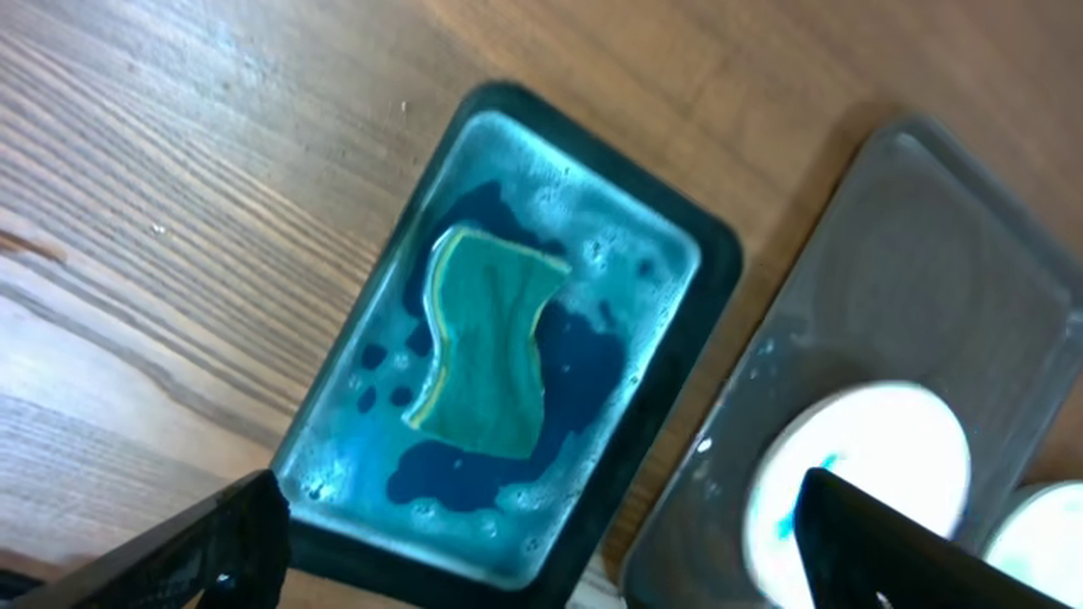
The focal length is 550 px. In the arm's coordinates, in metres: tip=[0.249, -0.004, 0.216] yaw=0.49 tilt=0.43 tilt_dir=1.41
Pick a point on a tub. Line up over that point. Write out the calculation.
Tub: at (679, 305)
Where the gripper would land: (436, 326)
Offset right in the picture ≈ 0.157 m
Offset up in the picture ≈ 0.005 m
Picture right, in the arm's axes = (cos(yaw), sin(yaw)) = (cos(0.49), sin(0.49)) = (0.882, 0.471)
Picture up, in the arm's axes = (-sin(yaw), cos(yaw)) = (-0.471, 0.882)
Move = offset right × picture right + offset up × picture up = 0.157 × (0.882, 0.471) + 0.005 × (-0.471, 0.882) = (0.136, 0.078) m
Target = tip + move = (0.249, -0.004) + (0.136, 0.078) = (0.385, 0.074) m
Distance to move = √(0.136² + 0.078²) = 0.157 m
Lined up before moving (within 0.02 m)? 0.157 ≥ 0.02, so no
